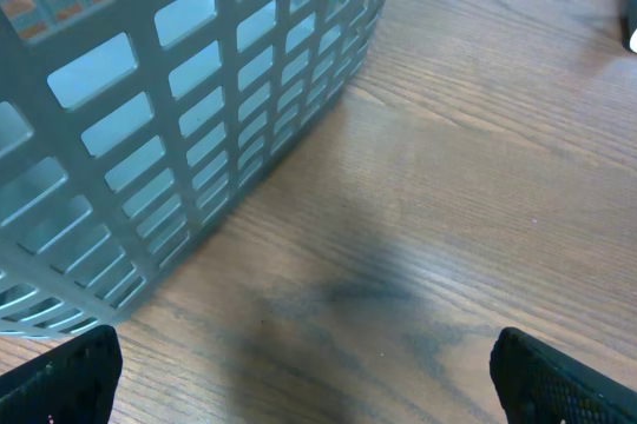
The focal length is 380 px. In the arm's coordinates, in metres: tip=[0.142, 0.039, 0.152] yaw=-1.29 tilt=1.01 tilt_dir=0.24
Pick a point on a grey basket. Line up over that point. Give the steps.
Grey basket: at (60, 199)
Where the gripper would land: (282, 404)
Offset right in the picture ≈ -0.079 m
Offset up in the picture ≈ 0.048 m
Picture right, in the arm's axes = (cos(yaw), sin(yaw)) = (cos(-1.29), sin(-1.29)) = (0.277, -0.961)
Picture up, in the arm's axes = (-sin(yaw), cos(yaw)) = (0.961, 0.277)
Move = offset right × picture right + offset up × picture up = -0.079 × (0.277, -0.961) + 0.048 × (0.961, 0.277) = (0.024, 0.089) m
Goal = tip + move = (0.142, 0.039) + (0.024, 0.089) = (0.166, 0.128) m
Distance to move = √(0.024² + 0.089²) = 0.092 m
Already lined up (within 0.02 m)? 0.092 ≥ 0.02, so no
